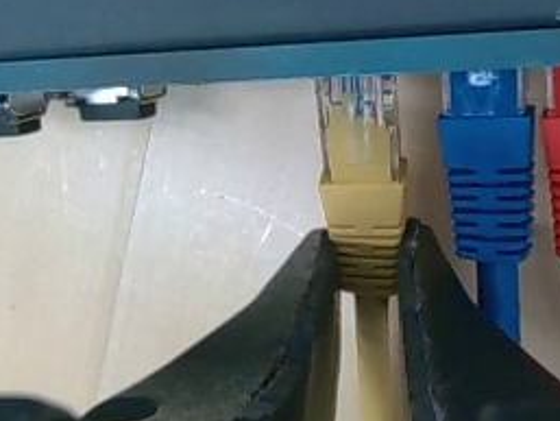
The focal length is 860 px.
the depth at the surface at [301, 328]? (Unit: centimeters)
10.0 cm
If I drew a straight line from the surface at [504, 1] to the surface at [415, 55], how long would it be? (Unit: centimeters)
1.4 cm
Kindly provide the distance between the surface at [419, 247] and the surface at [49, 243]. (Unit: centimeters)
9.1 cm
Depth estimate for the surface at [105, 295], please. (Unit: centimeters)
18.7 cm
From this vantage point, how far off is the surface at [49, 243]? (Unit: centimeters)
18.9 cm
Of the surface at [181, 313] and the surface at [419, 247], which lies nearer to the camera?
the surface at [419, 247]
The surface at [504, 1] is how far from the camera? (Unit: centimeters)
10.5 cm
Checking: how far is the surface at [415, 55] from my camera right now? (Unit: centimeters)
11.1 cm
